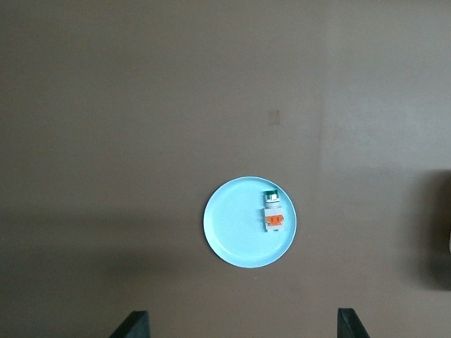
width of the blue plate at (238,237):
184 millimeters
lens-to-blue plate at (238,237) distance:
649 millimeters
